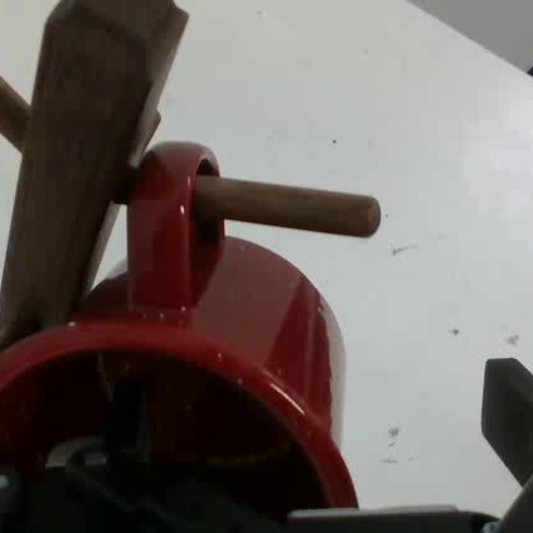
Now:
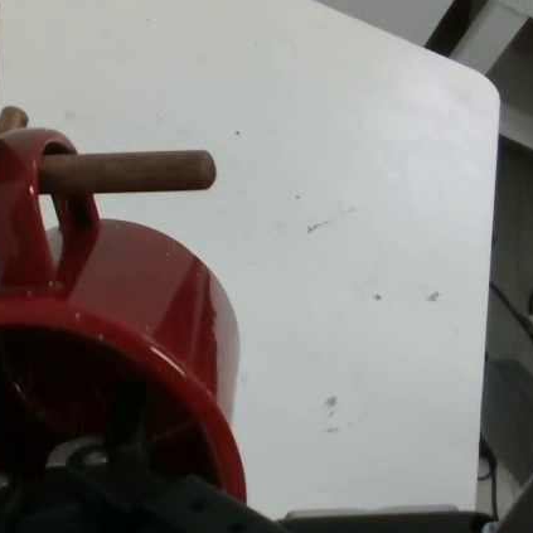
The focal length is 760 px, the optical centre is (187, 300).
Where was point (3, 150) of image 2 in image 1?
[157, 164]
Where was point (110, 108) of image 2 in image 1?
[209, 99]
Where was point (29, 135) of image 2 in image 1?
[181, 149]
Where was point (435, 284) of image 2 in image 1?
[515, 326]
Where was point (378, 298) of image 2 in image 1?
[456, 332]
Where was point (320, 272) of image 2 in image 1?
[400, 297]
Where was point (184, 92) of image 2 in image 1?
[286, 92]
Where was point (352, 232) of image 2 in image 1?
[437, 260]
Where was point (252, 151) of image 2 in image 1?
[347, 162]
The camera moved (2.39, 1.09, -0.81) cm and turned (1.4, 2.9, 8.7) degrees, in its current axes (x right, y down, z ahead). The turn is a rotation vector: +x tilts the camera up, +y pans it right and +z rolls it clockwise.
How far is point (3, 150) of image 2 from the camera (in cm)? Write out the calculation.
Same point in image 1: (157, 164)
Lens distortion: small
Without the rotation = (157, 164) rotated by (-1.4, -2.9, -8.7) degrees = (100, 192)
Parallax in x = 100 - 3 = 97 px
Pixels from centre = 100 - 187 = -87 px
Depth = (focal length · move right - pixels from centre · move ahead) / parallax = (760 · 2.39 - (-87) · (-0.81)) / 97 = (1816.4 - 70.47) / 97 = 1745.93 / 97 = 18.0 cm
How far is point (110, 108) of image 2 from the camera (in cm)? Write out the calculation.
Same point in image 1: (209, 99)
Lens distortion: small
Without the rotation = (209, 99) rotated by (-1.4, -2.9, -8.7) degrees = (142, 120)
Parallax in x = 142 - 110 = 32 px
Pixels from centre = 142 - 187 = -45 px
Depth = (focal length · move right - pixels from centre · move ahead) / parallax = (760 · 2.39 - (-45) · (-0.81)) / 32 = (1816.4 - 36.45) / 32 = 1779.95 / 32 = 55.6 cm
